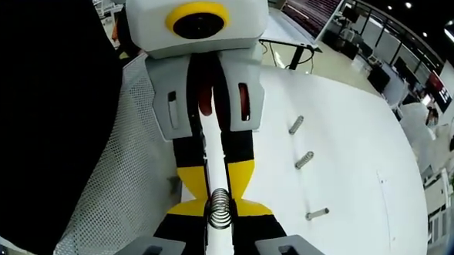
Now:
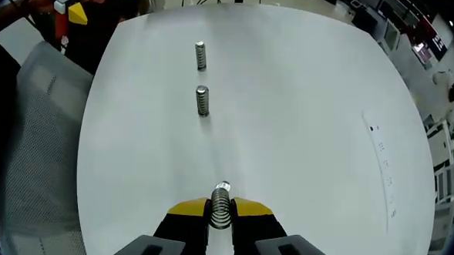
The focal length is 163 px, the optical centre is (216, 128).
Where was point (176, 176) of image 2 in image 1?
[284, 208]
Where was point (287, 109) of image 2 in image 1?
[338, 168]
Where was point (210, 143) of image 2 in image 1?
[302, 187]
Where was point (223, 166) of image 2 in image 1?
[309, 202]
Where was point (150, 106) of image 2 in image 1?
[261, 156]
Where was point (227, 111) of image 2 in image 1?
[309, 167]
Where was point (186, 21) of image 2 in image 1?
[267, 82]
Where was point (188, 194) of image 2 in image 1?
[291, 220]
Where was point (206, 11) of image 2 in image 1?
[280, 76]
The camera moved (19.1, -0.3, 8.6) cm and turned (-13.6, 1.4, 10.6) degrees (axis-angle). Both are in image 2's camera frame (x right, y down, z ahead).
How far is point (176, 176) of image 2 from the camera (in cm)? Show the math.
In image 1: (284, 208)
Lens distortion: too large to triangulate
Depth ≈ 20.2 cm
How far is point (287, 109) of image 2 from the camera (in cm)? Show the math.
In image 1: (338, 168)
Lens distortion: too large to triangulate
Depth ≈ 24.7 cm
